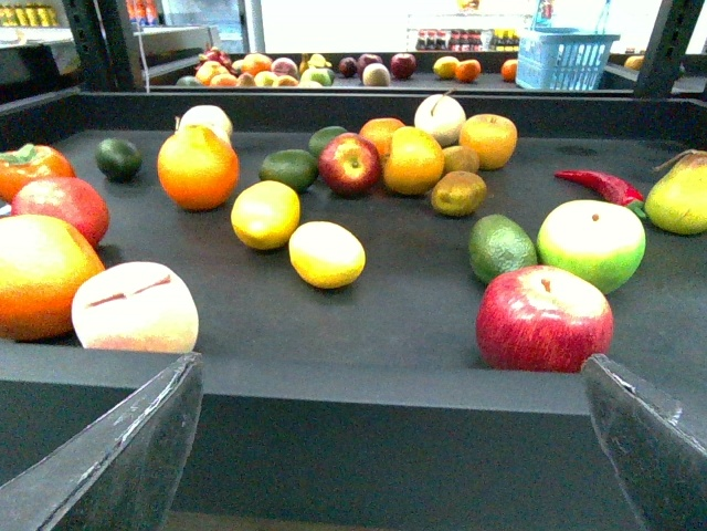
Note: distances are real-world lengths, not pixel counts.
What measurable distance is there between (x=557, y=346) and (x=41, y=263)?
34.0 centimetres

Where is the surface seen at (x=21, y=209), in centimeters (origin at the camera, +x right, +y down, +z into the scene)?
(-30.3, -5.6, 39.8)

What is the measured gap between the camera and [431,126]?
0.75 meters

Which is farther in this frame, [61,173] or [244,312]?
[61,173]

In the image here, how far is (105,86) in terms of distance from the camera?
962 mm

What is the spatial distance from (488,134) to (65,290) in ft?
1.90

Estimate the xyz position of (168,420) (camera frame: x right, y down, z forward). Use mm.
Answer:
(-35, 28, 83)

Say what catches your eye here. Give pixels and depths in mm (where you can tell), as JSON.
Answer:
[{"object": "peach", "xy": [136, 309], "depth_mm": 273}, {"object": "red apple", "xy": [544, 316], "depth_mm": 254}, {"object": "rounder yellow fruit", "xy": [266, 214], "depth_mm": 444}, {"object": "shelf", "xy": [387, 437]}, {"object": "lemon", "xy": [328, 252], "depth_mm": 387}, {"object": "red chilli", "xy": [597, 186], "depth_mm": 595}]

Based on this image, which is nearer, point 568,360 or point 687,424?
point 687,424

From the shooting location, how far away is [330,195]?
1.943 ft

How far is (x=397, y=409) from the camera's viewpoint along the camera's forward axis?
7.18 inches

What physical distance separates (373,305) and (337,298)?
3.4 centimetres

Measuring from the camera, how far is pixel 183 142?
0.52 m

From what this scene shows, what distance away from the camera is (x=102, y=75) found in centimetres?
95.0

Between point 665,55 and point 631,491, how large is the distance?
1.18 meters

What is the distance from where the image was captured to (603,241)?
1.170 ft

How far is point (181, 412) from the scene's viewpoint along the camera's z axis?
88mm

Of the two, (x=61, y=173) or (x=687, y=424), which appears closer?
(x=687, y=424)
